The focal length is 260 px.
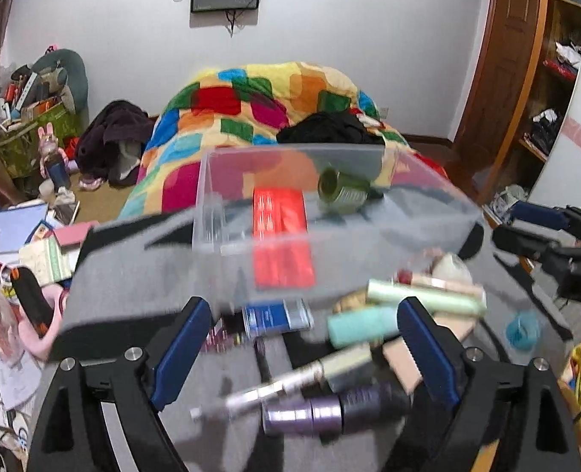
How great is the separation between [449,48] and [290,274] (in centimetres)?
244.1

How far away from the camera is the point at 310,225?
29.7cm

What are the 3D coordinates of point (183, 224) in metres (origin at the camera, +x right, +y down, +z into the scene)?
(-0.120, -0.012, 0.275)

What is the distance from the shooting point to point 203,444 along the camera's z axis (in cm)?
11.8

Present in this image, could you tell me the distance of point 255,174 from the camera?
0.980ft

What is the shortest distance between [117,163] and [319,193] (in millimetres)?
813

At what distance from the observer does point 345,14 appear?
49.31 inches

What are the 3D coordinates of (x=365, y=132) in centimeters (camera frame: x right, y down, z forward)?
(23.6, -32.6, 75.7)

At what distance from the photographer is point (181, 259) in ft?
0.773

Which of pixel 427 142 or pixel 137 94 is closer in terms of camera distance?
pixel 137 94

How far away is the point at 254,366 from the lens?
0.168 metres

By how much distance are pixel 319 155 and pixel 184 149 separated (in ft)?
1.421

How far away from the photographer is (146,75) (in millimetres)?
1266

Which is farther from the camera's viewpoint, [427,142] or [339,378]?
[427,142]

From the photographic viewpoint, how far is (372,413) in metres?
0.122

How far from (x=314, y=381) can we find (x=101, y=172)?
3.224ft

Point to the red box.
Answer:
[281,227]

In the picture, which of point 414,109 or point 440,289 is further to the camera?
point 414,109

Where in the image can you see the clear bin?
(219,227)
